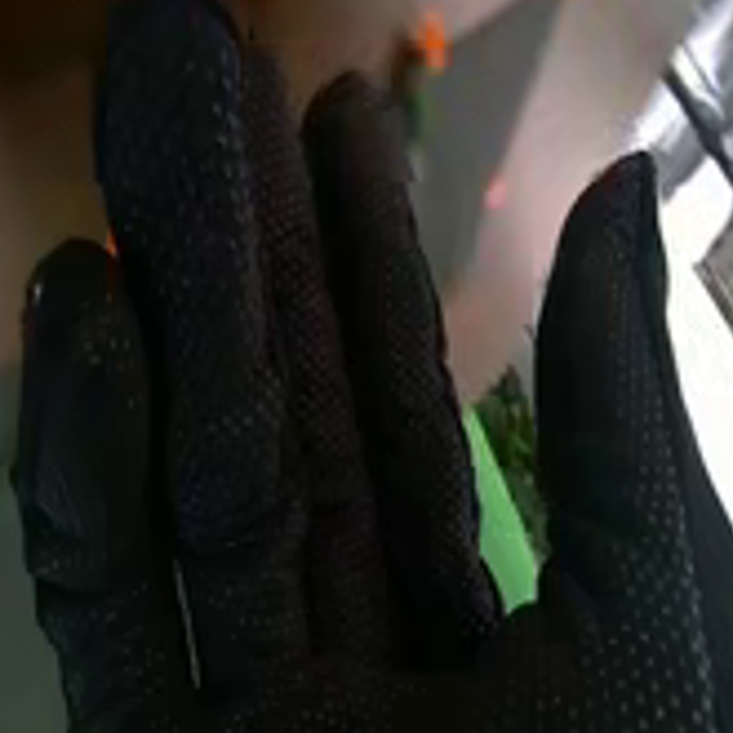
Question: which one is more distant point (68, 139) or point (504, 73)
a. point (504, 73) b. point (68, 139)
Answer: a

Question: which one is more distant point (664, 24) or point (19, 686)
a. point (19, 686) b. point (664, 24)
Answer: b

Question: which one is more distant point (153, 686) or point (442, 224)
a. point (442, 224) b. point (153, 686)
Answer: a

Question: How far away from the viewer does point (33, 6) sit?
a. 1.8 in b. 1.0 in c. 6.6 in d. 3.5 in
Answer: d

Question: Give an estimate of the distance between point (664, 24) and point (442, 224).
a. 30.0 in b. 8.4 in c. 4.5 in d. 15.9 in
Answer: b

